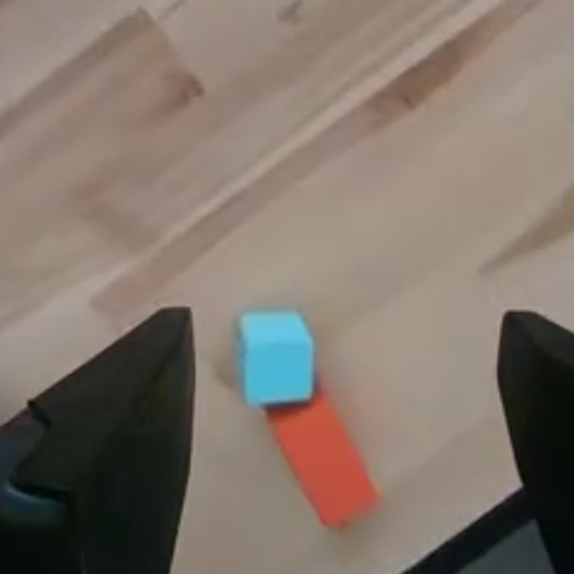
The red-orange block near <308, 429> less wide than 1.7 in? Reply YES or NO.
YES
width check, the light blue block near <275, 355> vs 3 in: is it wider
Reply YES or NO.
NO
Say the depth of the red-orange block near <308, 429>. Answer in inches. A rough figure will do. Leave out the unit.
14
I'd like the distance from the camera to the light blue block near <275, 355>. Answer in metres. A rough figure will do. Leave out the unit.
0.35
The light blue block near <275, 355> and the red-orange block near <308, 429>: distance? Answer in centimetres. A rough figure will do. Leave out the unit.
4
